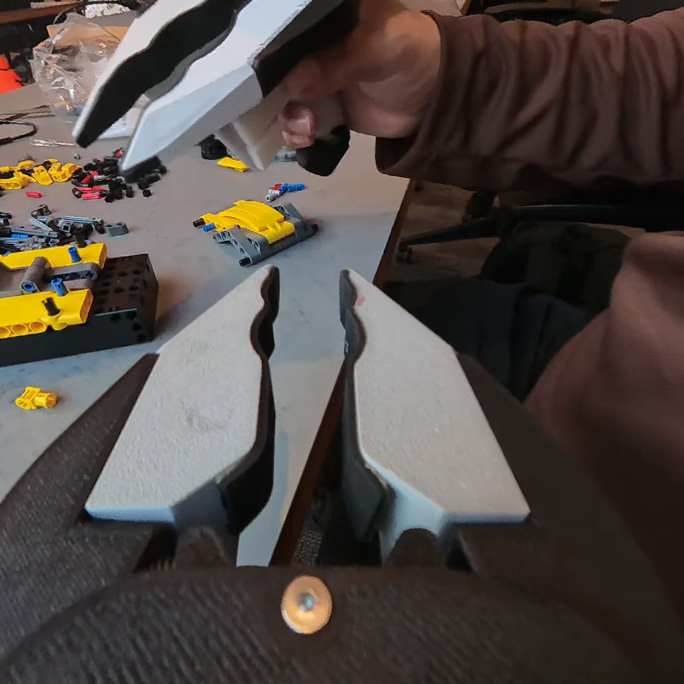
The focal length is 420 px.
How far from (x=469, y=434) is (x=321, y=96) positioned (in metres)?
0.21

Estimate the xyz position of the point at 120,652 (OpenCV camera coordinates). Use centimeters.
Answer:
(-2.5, 3.4, 4.7)

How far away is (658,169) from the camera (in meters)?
0.28

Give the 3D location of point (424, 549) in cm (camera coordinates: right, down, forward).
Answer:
(1.1, 2.8, 6.2)

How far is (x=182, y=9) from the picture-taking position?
16.9 cm

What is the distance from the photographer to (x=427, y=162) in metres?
0.27

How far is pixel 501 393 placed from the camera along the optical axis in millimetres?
88

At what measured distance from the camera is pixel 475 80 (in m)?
0.24

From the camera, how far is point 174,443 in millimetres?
74

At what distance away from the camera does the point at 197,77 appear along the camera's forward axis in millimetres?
150

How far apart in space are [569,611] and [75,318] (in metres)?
0.21

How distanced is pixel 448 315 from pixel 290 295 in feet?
0.56

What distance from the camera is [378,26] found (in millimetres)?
197

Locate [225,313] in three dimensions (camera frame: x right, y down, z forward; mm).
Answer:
(-30, -8, 105)

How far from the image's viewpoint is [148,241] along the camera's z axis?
303mm
